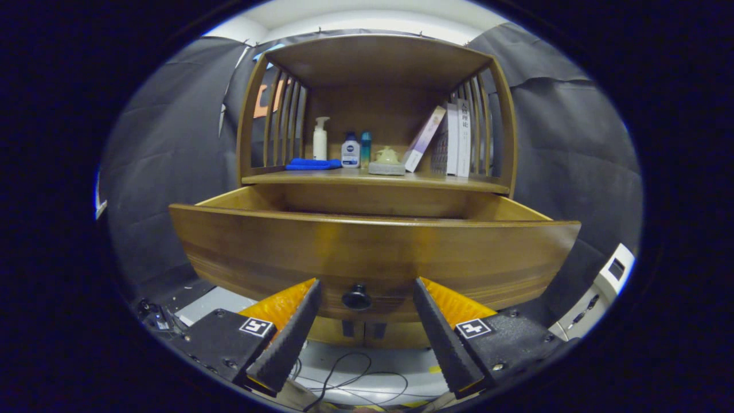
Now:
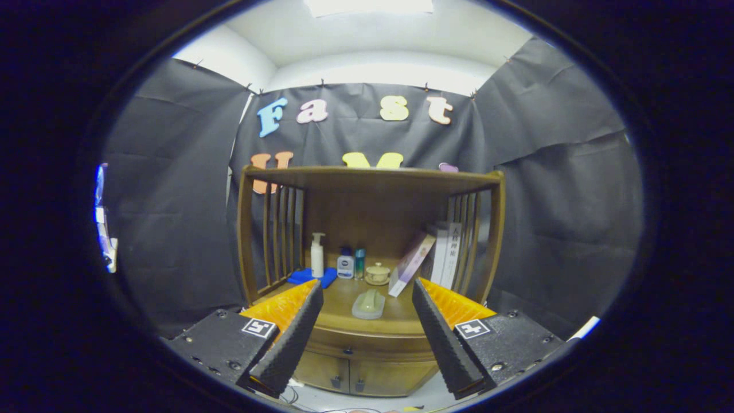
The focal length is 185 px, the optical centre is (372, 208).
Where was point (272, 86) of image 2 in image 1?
[268, 39]
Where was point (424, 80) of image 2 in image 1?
[418, 29]
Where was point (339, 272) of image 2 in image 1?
[344, 160]
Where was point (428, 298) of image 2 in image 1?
on the gripper
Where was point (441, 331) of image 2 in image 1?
on the gripper
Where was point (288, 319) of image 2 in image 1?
on the gripper
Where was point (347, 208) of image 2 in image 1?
[352, 100]
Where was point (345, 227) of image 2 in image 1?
[350, 116]
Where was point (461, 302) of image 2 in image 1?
on the gripper
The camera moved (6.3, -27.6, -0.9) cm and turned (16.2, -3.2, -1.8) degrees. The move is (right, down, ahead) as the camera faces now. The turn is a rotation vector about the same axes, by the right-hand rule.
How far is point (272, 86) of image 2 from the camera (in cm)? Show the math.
Same point in image 1: (268, 39)
Lens distortion: too large to triangulate
Depth by eye ≈ 113.0 cm
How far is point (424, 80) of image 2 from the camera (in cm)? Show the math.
Same point in image 1: (418, 29)
Lens distortion: too large to triangulate
Depth by eye ≈ 116.1 cm
